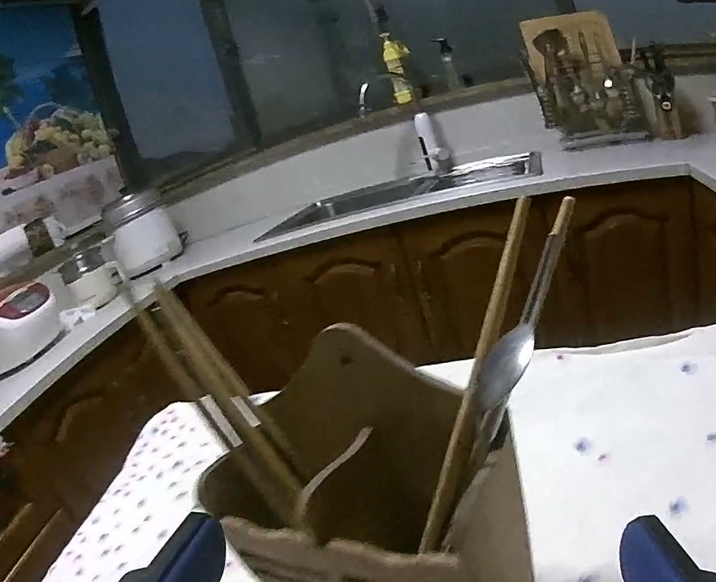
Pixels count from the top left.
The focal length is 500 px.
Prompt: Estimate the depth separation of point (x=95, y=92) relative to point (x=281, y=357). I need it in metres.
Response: roughly 0.58 m

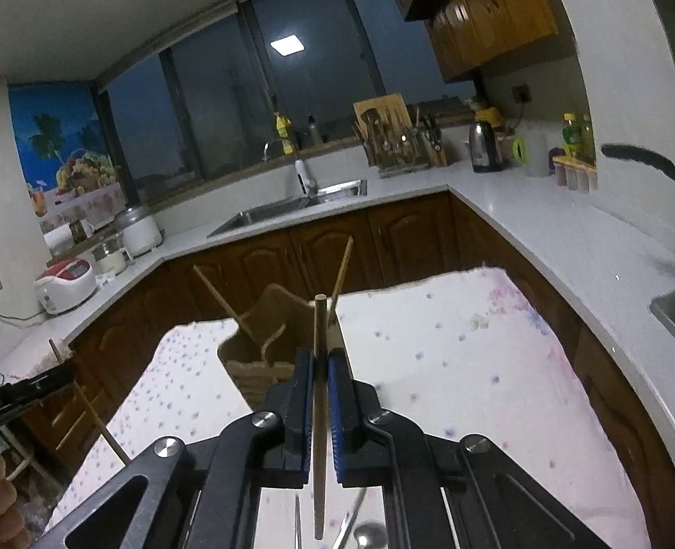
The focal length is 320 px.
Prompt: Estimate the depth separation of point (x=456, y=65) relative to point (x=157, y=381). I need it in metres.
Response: roughly 0.70 m

